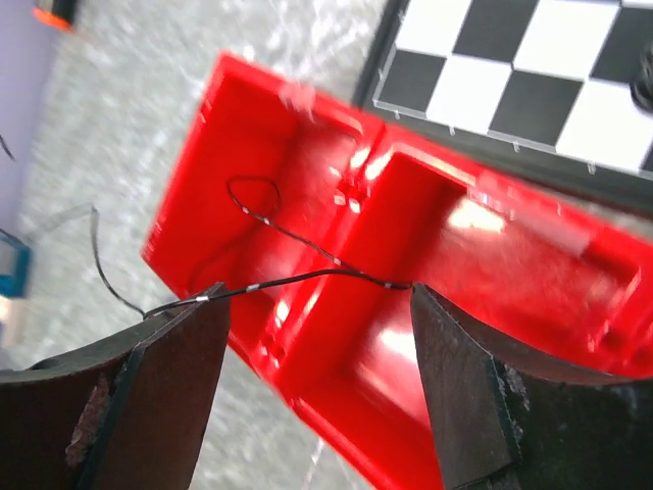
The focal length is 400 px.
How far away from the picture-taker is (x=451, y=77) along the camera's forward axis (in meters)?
0.224

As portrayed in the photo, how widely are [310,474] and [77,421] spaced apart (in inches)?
10.32

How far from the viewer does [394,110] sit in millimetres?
241

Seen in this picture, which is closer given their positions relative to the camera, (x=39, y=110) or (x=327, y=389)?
(x=327, y=389)

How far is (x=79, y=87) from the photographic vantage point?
0.459 m

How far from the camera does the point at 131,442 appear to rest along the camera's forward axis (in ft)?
0.254

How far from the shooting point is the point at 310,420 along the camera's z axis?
23.1 cm

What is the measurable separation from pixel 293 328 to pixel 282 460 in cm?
15.3

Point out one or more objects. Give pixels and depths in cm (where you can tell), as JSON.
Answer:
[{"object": "black wire", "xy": [306, 276]}, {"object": "tray", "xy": [531, 306], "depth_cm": 21.6}]

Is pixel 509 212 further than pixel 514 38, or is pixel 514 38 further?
pixel 514 38

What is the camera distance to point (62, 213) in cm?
46.8

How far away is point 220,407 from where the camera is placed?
330 mm

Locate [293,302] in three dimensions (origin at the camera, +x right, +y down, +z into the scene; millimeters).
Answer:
(-21, 30, 202)

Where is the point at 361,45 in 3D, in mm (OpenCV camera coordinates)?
(19, -137, 276)

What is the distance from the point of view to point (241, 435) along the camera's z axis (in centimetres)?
31.8

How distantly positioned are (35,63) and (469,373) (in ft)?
2.109

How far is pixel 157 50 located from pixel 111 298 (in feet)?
0.831
